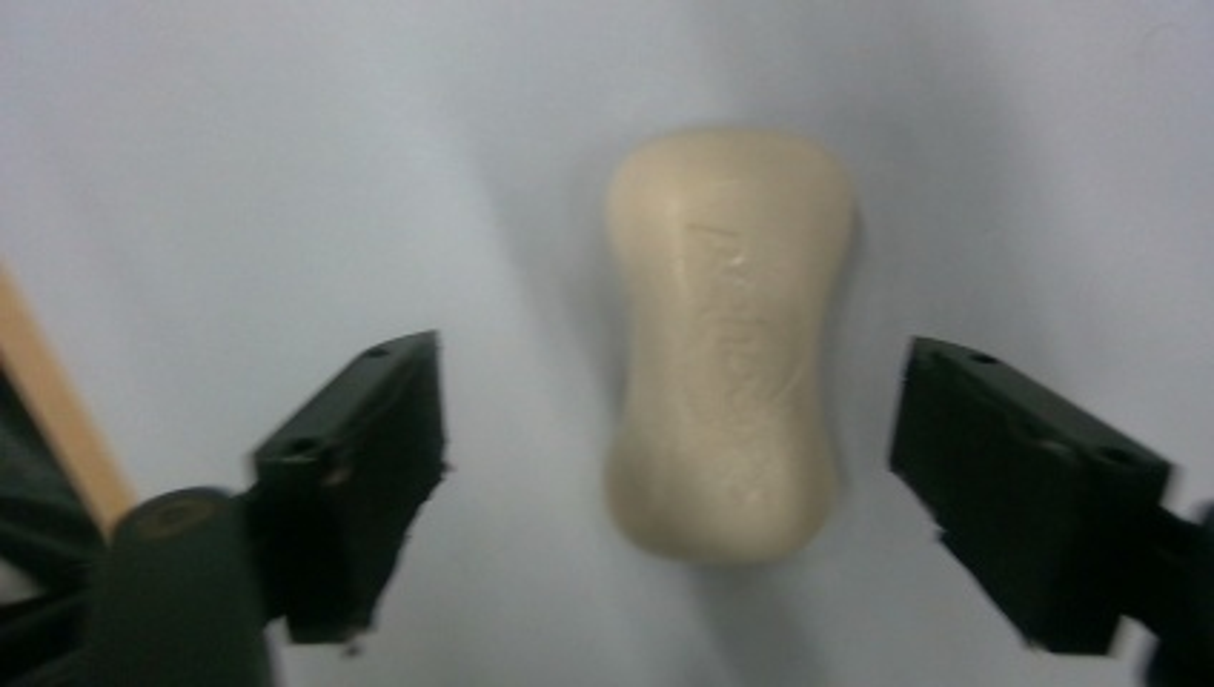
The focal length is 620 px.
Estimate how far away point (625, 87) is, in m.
0.15
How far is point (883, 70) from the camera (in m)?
0.14
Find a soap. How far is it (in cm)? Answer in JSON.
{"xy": [731, 201], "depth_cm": 12.0}
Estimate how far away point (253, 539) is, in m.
0.07
